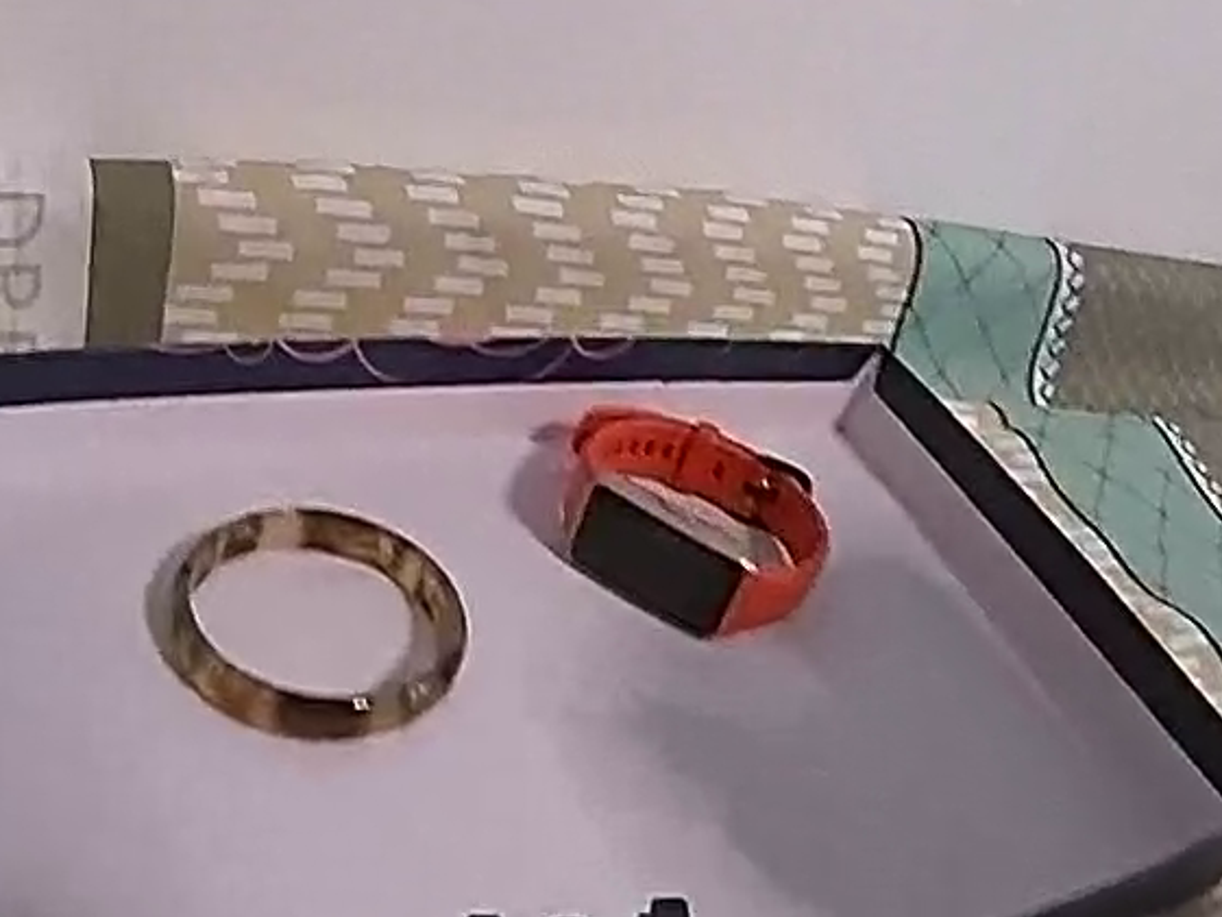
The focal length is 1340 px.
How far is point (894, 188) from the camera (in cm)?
47.5
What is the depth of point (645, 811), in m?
0.27
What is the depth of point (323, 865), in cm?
23.5
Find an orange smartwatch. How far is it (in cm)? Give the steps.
Pixel: (695, 528)
Edge pixels: (573, 465), (810, 584)
Size in pixels = √((810 − 573)² + (584 − 465)²) = 265 px
Physical size ≈ 6.2 cm
Distance = focal length × physical size / size in pixels = 1340 × 6.2 / 265 = 31.4 cm
